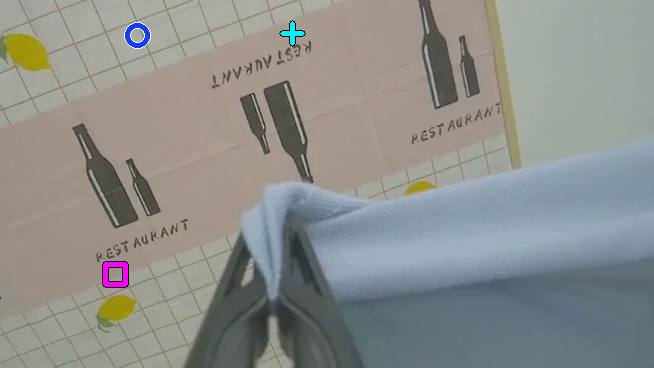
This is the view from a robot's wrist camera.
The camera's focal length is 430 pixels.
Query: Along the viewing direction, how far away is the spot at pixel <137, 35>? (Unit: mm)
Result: 594 millimeters.
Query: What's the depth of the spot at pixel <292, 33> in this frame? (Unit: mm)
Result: 660 millimeters.
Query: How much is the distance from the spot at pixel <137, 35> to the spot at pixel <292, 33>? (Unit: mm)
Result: 233 millimeters.
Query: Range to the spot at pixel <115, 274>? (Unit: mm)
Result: 681 millimeters.
